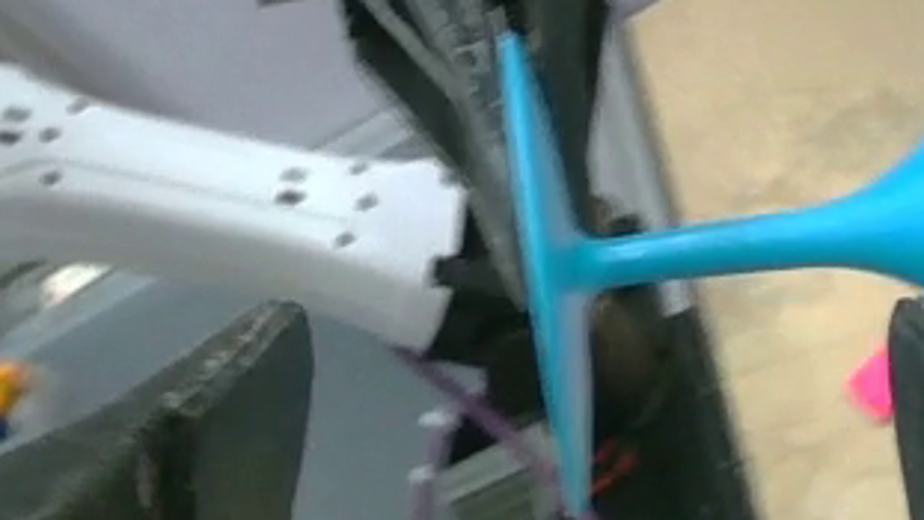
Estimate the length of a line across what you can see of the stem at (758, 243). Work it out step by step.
Physical size ≈ 4.3 cm
Endpoints: (583, 269), (856, 230)
Apparent size = √((856 − 583)² + (269 − 230)²) = 276 px
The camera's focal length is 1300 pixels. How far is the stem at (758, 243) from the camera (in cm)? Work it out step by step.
Depth = focal length × physical size ÷ apparent size = 1300 × 4.3 ÷ 276 = 20.3 cm
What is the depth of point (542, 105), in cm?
21.3
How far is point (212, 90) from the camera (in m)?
0.833
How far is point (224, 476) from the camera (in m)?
0.116
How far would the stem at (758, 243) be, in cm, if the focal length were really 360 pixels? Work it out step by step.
Depth = focal length × physical size ÷ apparent size = 360 × 4.3 ÷ 276 = 5.6 cm
